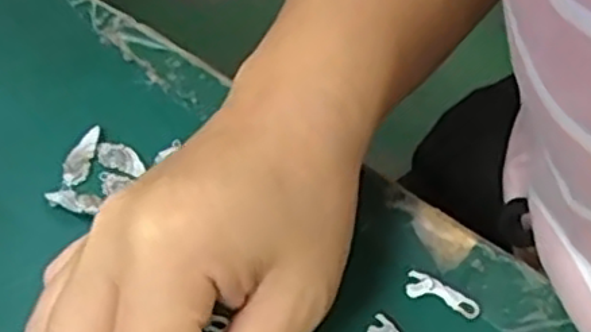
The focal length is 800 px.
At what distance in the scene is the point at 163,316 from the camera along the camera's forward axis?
0.707 ft

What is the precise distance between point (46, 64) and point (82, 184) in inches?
2.88

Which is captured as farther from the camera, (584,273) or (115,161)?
(115,161)

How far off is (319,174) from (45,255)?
142 mm

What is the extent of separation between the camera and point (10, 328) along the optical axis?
314 mm

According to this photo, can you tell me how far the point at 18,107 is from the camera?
366mm

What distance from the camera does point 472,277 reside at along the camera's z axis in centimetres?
29.1

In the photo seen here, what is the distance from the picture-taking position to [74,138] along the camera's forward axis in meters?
0.350

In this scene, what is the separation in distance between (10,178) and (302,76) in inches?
5.82

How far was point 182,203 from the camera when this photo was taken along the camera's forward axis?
0.222 meters

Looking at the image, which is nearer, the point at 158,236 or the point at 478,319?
the point at 158,236

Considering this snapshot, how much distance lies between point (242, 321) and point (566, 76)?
0.117m

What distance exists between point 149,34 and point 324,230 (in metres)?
0.176

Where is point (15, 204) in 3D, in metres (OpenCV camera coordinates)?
(-0.113, 0.016, 0.336)

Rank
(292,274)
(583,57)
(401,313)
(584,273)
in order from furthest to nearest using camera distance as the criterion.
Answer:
(401,313)
(584,273)
(292,274)
(583,57)

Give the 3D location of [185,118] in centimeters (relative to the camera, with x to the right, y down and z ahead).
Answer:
(-4.6, -2.0, 34.8)

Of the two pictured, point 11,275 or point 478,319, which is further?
point 11,275

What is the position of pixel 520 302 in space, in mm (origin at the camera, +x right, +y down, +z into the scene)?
(82, 50, 284)

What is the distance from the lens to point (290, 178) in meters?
0.236

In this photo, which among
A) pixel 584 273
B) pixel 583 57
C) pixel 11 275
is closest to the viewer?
pixel 583 57

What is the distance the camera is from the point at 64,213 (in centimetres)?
33.2

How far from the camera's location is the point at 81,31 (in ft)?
1.261

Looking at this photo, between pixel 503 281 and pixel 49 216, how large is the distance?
0.183 metres
